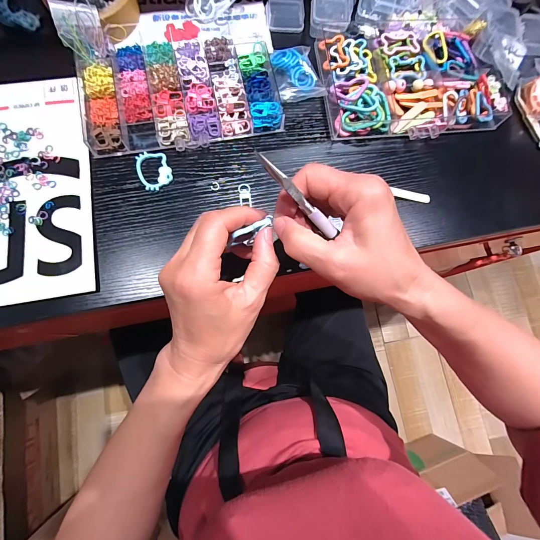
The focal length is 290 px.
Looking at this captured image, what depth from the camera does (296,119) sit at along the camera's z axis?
339 mm

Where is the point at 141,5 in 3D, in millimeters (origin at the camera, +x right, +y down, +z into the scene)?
(-155, -318, 349)

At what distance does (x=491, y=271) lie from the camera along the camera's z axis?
1092mm

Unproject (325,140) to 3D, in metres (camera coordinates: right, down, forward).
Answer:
(0.065, -0.150, 0.337)

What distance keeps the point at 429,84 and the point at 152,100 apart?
1.062ft

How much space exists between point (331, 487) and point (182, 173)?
0.328 metres

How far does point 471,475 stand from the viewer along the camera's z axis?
75.5 cm

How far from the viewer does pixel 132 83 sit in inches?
12.74

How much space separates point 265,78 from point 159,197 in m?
0.182

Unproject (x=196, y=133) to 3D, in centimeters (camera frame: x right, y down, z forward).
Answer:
(-7.8, -14.6, 31.1)

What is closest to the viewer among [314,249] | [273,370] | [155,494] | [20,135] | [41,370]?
[314,249]

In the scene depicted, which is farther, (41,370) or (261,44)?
(41,370)

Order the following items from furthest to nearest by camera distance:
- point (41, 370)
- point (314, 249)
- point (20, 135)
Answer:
point (41, 370) > point (20, 135) > point (314, 249)

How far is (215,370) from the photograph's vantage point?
0.744ft

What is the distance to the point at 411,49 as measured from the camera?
356 millimetres

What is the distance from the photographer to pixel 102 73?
31.1cm

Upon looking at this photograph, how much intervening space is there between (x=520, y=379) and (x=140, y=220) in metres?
0.368

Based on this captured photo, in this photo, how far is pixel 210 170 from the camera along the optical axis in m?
0.318

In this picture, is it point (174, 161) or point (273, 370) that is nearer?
point (174, 161)

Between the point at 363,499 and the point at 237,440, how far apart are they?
21.6 cm

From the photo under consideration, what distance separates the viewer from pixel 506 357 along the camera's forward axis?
0.759ft

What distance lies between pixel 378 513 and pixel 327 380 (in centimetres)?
26.5

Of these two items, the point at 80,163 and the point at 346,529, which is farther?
the point at 80,163
